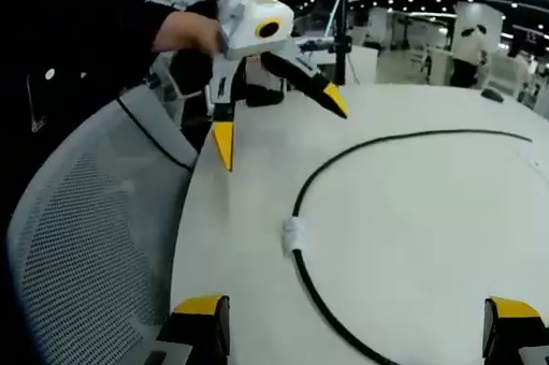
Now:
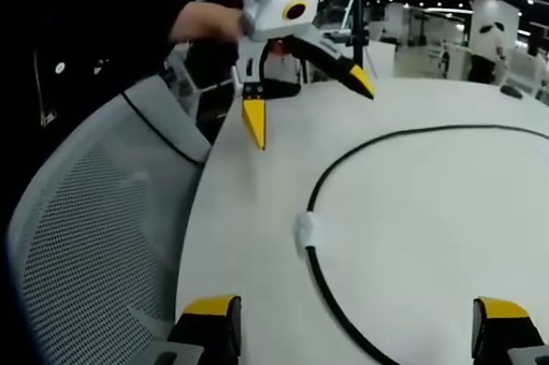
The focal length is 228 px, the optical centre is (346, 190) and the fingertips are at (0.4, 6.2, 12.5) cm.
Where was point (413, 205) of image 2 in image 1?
[392, 209]
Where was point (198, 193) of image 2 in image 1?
[187, 199]
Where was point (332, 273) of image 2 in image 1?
[318, 275]
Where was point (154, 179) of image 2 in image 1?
[145, 185]
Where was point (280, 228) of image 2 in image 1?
[266, 233]
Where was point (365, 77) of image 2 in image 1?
[340, 94]
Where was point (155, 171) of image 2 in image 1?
[146, 176]
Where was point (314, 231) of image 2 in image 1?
[299, 235]
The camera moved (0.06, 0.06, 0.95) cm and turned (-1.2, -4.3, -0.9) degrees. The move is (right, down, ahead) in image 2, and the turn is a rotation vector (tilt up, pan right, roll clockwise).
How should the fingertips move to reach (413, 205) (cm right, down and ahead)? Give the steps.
Match in image 1: (392, 209)
Lens distortion: small
Without the rotation = (392, 209) rotated by (1.2, 4.3, 0.9) degrees = (410, 205)
Shift in x = 410 - 413 = -3 px, too small to triangulate
Depth ≈ 22.3 cm
Right of the camera ≈ 6.7 cm
Down from the camera ≈ 1.6 cm
Offset = (right, down, depth) - fingertips = (6.7, 1.6, 22.3) - (0.4, 6.2, 12.5) = (6.3, -4.6, 9.8) cm
Is that point where the fingertips would close? no
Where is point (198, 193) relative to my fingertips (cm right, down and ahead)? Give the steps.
Match in image 1: (187, 199)
Lens distortion: too large to triangulate
Depth ≈ 23.8 cm
Right of the camera ≈ -18.4 cm
Down from the camera ≈ 0.4 cm
Offset = (right, down, depth) - fingertips = (-18.4, 0.4, 23.8) - (0.4, 6.2, 12.5) = (-18.8, -5.8, 11.3) cm
Is that point where the fingertips would close? no
